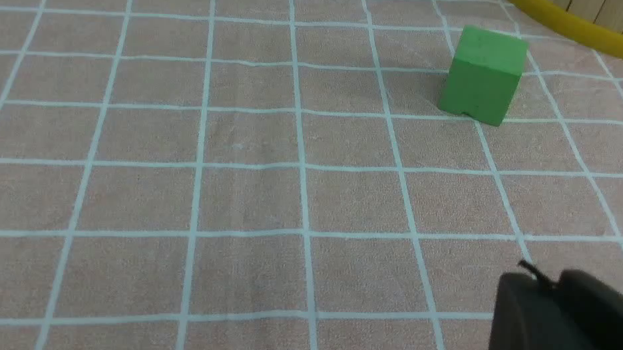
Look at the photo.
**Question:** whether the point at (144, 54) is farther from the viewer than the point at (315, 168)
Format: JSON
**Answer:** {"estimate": true}

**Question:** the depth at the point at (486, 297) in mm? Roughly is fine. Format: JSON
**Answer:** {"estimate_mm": 251}

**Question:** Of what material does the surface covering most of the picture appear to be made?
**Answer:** Fabric, apparently woven cloth

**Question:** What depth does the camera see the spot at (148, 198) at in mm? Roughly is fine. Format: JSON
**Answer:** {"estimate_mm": 272}

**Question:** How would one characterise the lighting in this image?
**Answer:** Rather dim and diffuse

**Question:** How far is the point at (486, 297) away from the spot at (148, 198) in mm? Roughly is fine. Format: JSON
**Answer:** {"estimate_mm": 153}

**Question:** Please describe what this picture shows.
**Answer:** A green block rests on a greyish-brown cloth with a pale blue grid pattern, with part of a yellow-rimmed object at the upper right and a dark gripper at the lower right.

